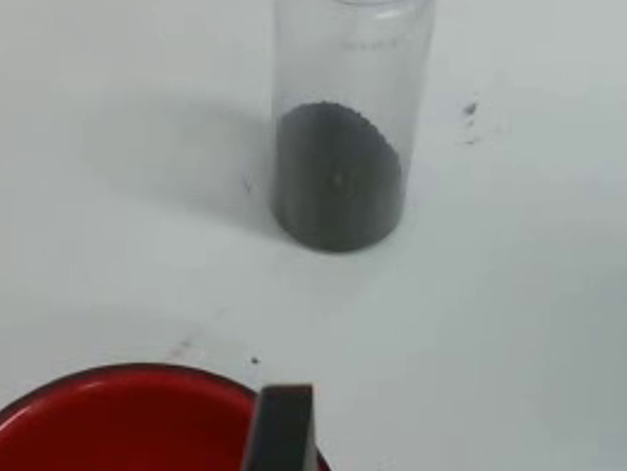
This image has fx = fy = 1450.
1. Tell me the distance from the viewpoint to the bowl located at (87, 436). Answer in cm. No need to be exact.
Roughly 58 centimeters
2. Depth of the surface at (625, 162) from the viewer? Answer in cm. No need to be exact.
Roughly 71 centimeters
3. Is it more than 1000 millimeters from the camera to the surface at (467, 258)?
No
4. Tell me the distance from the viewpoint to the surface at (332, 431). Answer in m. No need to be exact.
Roughly 0.62 meters
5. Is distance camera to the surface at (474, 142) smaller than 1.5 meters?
Yes
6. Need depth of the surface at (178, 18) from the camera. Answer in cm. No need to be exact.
Roughly 75 centimeters
